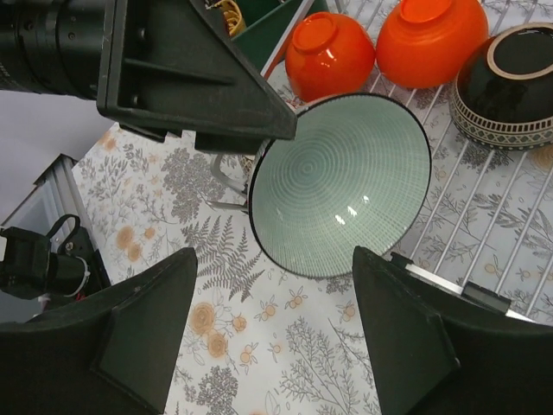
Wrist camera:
Looking at this photo, what's the depth of the black patterned bowl, in centimeters? Approximately 26.3 cm
distance from camera to the surface at (143, 54), in centimeters? Approximately 15.3 cm
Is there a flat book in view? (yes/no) No
